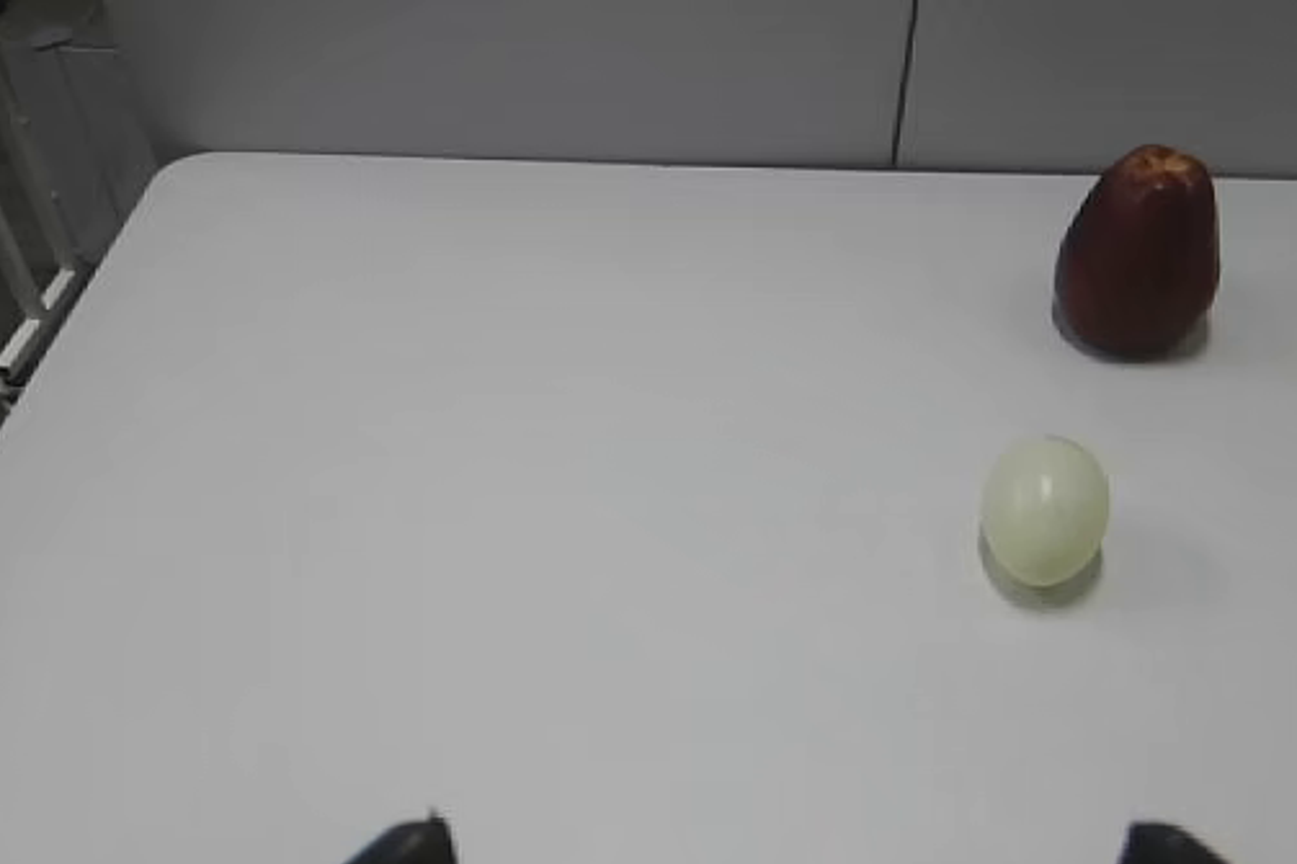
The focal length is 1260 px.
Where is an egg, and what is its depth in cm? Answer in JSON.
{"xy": [1048, 483], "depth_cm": 46.4}
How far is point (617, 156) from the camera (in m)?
0.713
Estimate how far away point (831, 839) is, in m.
0.416
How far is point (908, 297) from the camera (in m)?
0.624
